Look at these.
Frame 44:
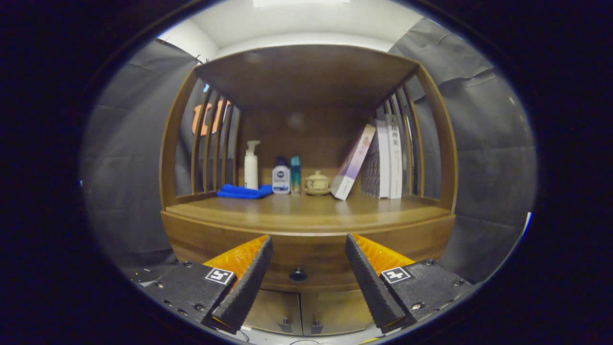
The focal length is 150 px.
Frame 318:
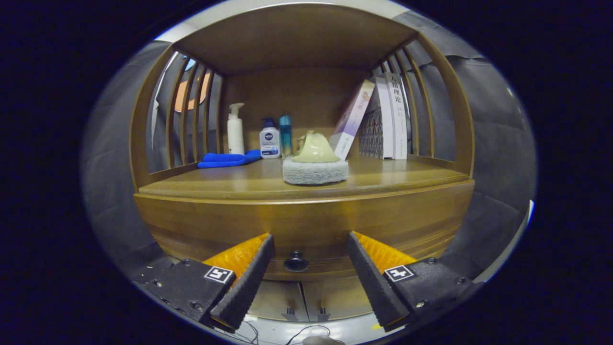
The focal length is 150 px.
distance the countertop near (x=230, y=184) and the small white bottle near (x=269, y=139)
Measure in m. 0.297 m
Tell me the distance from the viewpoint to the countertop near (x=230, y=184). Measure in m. 0.162 m
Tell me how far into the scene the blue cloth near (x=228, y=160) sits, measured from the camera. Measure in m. 0.328 m
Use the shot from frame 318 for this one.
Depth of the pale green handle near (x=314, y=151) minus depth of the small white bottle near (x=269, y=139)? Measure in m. -0.269 m
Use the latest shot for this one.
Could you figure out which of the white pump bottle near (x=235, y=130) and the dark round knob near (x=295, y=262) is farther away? the white pump bottle
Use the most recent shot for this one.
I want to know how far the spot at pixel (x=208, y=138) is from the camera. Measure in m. 0.367 m
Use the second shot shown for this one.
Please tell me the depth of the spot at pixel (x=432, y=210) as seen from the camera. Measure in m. 0.136 m
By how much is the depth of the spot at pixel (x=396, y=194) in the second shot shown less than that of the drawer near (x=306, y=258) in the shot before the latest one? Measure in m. 0.049 m
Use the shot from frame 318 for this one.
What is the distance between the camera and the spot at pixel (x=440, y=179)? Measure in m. 0.136 m
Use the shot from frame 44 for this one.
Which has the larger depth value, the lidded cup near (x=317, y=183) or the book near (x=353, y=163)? the lidded cup
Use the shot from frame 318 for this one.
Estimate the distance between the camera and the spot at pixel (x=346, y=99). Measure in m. 0.438 m
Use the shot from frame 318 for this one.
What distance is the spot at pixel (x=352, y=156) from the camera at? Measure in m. 0.410 m
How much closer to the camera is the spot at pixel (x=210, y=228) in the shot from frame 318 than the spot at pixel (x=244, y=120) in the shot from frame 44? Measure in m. 0.408 m
